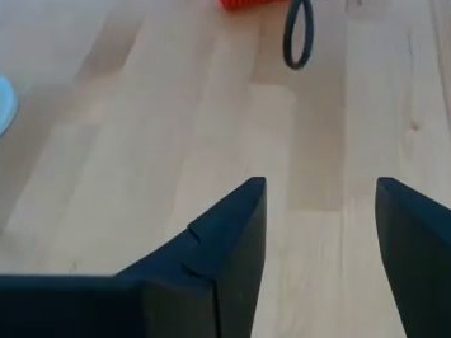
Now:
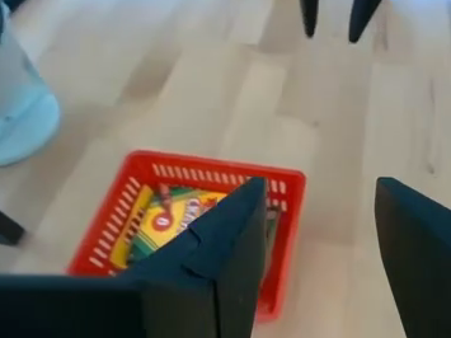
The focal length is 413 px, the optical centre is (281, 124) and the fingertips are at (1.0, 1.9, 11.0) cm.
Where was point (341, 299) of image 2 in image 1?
[331, 274]
